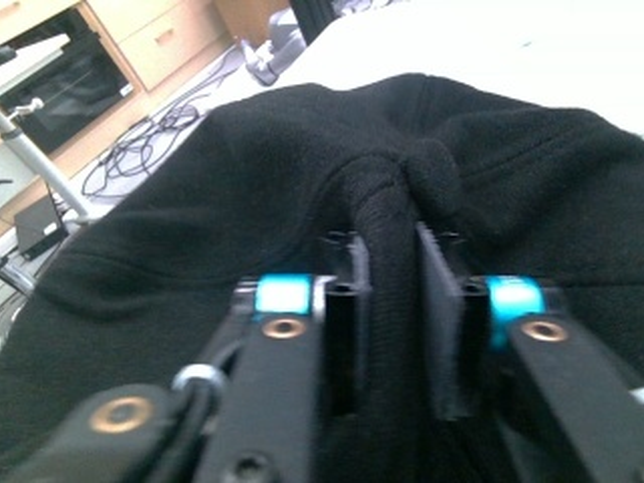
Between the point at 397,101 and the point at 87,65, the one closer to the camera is the point at 397,101.
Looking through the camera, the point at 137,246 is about 16.2 cm away.
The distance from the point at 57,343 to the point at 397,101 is 14.8 cm.
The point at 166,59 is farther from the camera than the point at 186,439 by 258.1 cm.
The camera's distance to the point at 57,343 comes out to 12.8 cm.
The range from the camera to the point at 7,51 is 126.6 cm.
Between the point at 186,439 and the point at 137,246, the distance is 11.7 cm.
